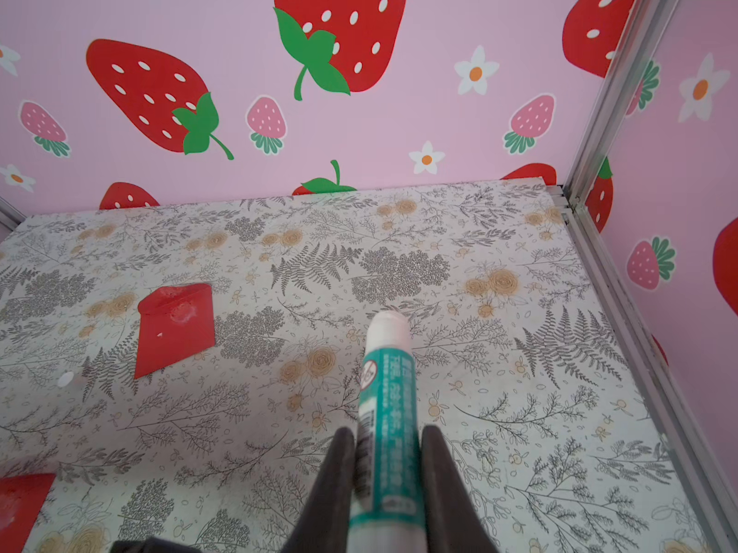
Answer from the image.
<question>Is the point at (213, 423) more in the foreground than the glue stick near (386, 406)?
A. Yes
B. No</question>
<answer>B</answer>
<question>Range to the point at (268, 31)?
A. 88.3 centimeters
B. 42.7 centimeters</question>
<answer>B</answer>
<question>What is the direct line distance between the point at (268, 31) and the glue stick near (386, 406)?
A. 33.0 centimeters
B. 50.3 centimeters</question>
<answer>B</answer>
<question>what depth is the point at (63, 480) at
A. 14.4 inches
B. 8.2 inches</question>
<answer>A</answer>
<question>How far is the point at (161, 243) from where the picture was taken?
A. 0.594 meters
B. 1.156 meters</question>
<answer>A</answer>
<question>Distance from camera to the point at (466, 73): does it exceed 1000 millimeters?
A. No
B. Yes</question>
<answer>A</answer>
